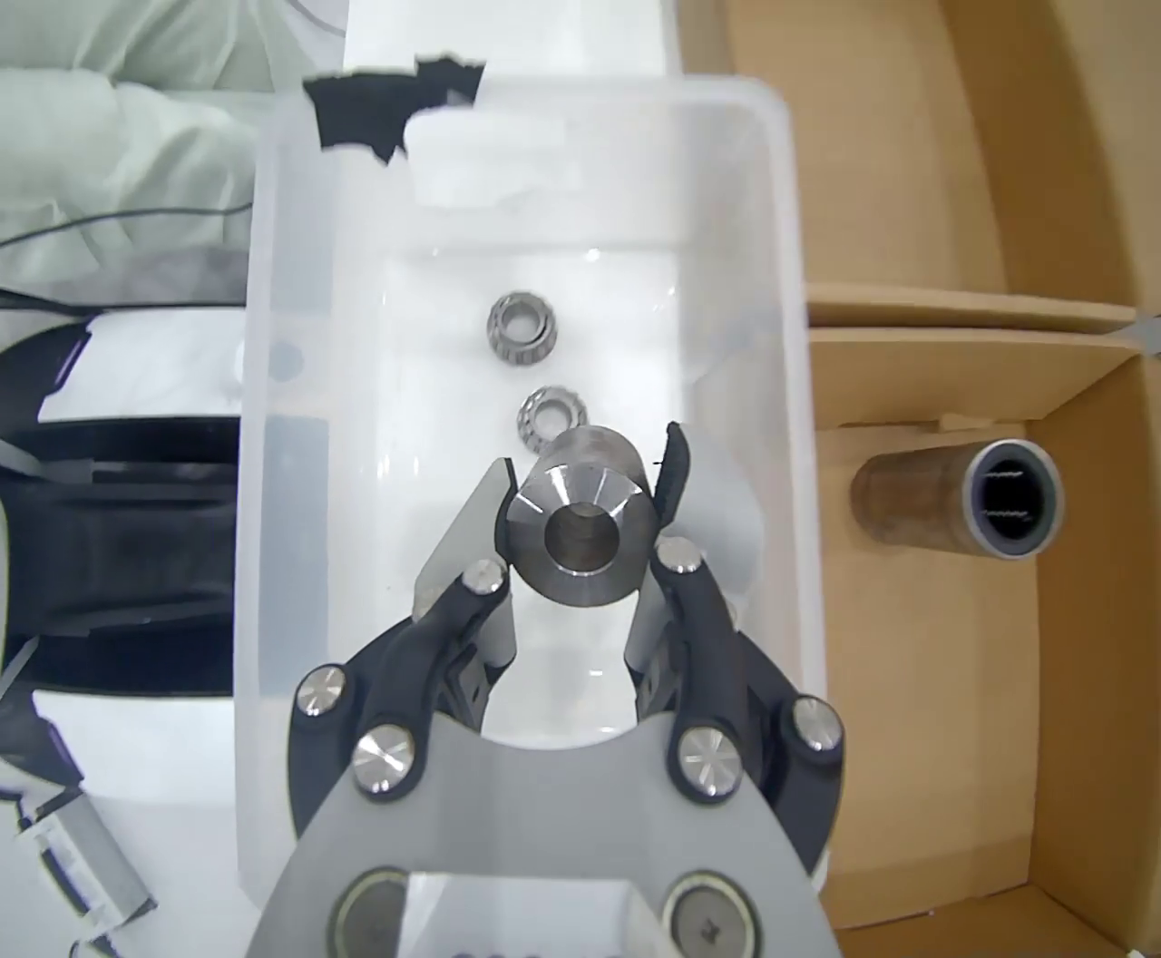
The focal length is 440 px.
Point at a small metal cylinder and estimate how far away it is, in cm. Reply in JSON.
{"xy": [993, 500], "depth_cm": 18.7}
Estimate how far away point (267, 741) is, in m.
0.14
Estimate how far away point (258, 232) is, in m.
0.15
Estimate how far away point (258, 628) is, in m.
0.14
